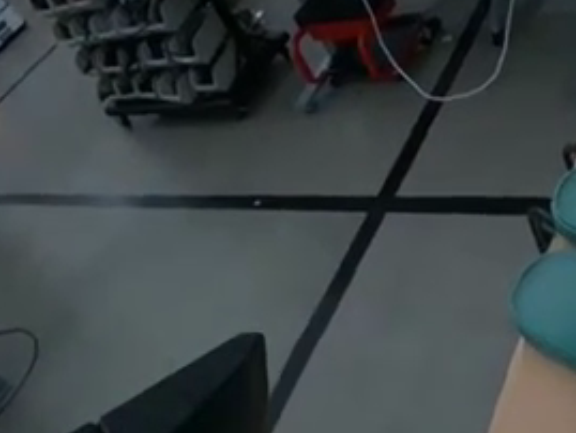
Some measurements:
Prompt: Estimate the real-world distance between the spot at x=168, y=181 and the spot at x=491, y=1.
Response: 5.2 feet.

Prompt: Taking 5 feet as the threshold, is the spot at x=168, y=181 beyond it from the camera? Reply YES or NO.
Response: YES.

Prompt: Looking at this photo, what's the depth of the spot at x=407, y=181?
Response: 7.7 feet.

Prompt: Which has the lower depth value, the spot at x=320, y=166 or the spot at x=78, y=35?
Response: The spot at x=320, y=166.

Prompt: What distance separates the spot at x=31, y=101 from the camera?
Response: 15.0 feet.

Prompt: the depth at the spot at x=491, y=1?
Response: 9.4 feet.

Prompt: Can you tell how far the spot at x=24, y=279 is from the camera?
Response: 10.1 feet.

Prompt: Checking: how far is the spot at x=31, y=101 from the spot at x=407, y=181?
Response: 10.0 feet.

